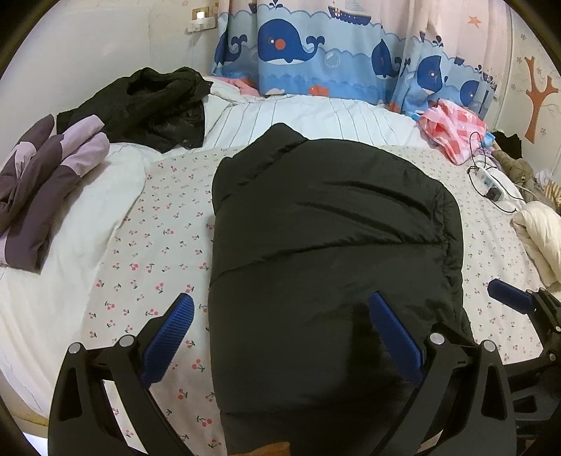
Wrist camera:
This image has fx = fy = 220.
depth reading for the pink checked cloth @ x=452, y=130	61.1 centimeters.
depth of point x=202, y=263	32.3 centimeters.
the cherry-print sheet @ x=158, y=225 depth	36.6 centimeters.
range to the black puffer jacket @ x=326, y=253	15.2 centimeters.
